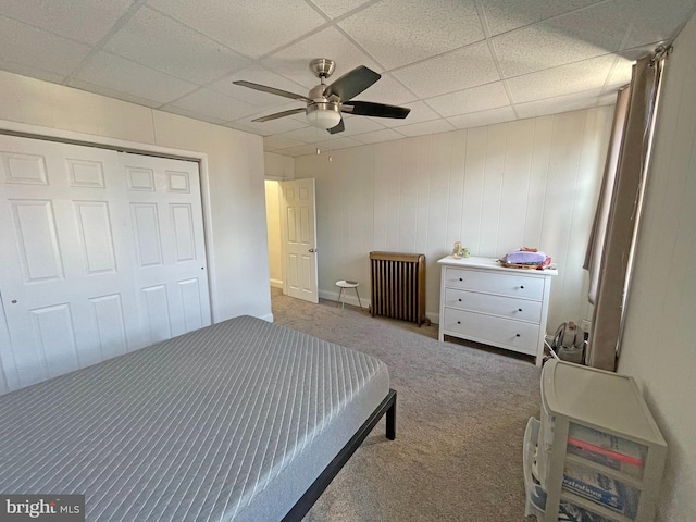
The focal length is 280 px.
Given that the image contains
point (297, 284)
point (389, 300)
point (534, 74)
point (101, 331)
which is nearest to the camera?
point (534, 74)

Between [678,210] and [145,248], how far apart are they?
3613 millimetres

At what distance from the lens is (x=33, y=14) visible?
4.35 feet

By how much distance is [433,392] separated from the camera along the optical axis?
231 centimetres

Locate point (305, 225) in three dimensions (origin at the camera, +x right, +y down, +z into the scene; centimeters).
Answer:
(-67, -55, 445)

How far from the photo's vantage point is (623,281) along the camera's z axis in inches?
70.4

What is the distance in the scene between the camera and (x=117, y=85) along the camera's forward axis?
2.09 metres

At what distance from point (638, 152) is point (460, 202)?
1729 millimetres

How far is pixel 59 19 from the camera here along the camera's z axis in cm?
136

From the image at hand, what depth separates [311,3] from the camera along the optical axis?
1285 millimetres

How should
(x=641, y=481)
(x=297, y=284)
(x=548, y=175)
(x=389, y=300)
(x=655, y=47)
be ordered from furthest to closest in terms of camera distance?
1. (x=297, y=284)
2. (x=389, y=300)
3. (x=548, y=175)
4. (x=655, y=47)
5. (x=641, y=481)

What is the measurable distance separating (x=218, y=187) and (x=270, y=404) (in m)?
2.55

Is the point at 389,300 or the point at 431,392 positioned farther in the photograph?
the point at 389,300

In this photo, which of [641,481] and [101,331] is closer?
[641,481]

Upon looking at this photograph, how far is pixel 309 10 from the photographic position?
1.33 metres

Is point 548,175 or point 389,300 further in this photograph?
point 389,300

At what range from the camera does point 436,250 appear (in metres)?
3.62

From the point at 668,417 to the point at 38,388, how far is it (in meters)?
2.84

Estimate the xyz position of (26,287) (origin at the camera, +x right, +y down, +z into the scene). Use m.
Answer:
(-2.32, 0.19, 2.06)

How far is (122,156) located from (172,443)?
2459 mm

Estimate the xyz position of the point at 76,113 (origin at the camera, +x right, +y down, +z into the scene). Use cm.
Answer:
(-208, -113, 218)

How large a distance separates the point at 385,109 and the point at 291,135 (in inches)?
78.2

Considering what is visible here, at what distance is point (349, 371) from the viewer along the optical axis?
5.25 feet
